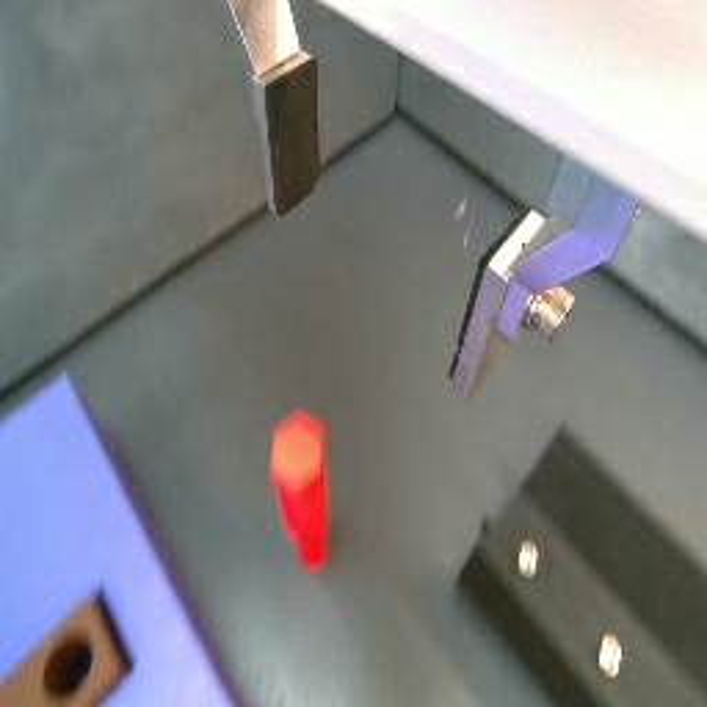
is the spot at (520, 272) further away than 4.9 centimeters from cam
yes

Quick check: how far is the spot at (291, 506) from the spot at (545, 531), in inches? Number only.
6.3

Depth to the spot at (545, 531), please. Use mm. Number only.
255

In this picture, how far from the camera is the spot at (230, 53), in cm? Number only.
36.1

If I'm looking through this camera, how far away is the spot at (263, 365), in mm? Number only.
316

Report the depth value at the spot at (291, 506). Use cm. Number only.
18.7

